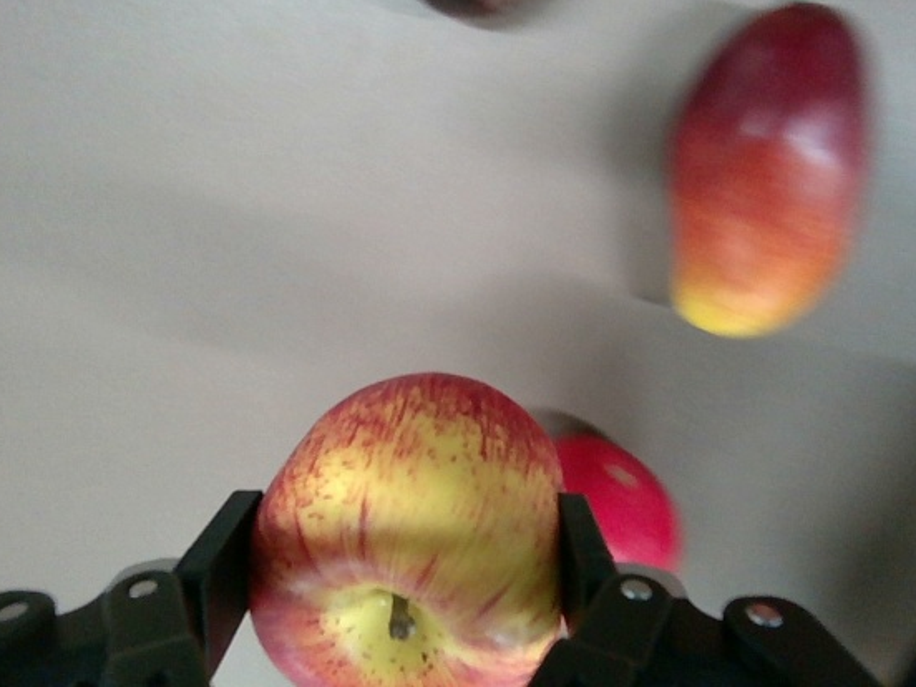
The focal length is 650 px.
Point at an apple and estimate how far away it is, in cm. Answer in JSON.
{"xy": [404, 538], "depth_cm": 12.0}
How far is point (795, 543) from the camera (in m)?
0.32
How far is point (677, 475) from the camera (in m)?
0.32
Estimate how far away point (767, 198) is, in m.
0.22
